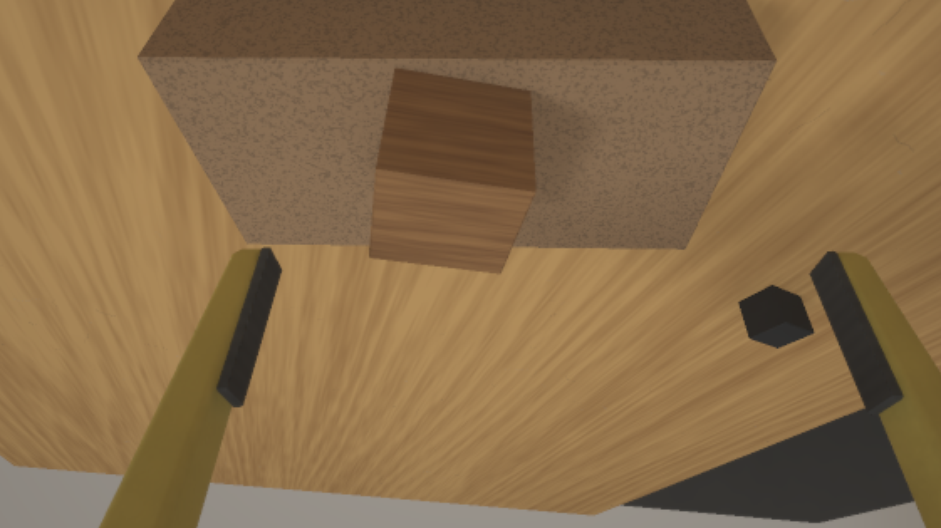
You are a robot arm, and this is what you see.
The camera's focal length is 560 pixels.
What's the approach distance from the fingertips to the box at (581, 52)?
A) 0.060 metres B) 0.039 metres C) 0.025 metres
B
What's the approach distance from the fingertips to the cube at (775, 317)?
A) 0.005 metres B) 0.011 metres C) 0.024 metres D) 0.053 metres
D
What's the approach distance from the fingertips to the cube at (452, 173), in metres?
0.008 metres.
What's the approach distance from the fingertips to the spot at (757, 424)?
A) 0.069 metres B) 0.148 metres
A
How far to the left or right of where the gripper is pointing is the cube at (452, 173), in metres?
0.018 metres to the left.
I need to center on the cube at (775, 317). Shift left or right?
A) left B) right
B
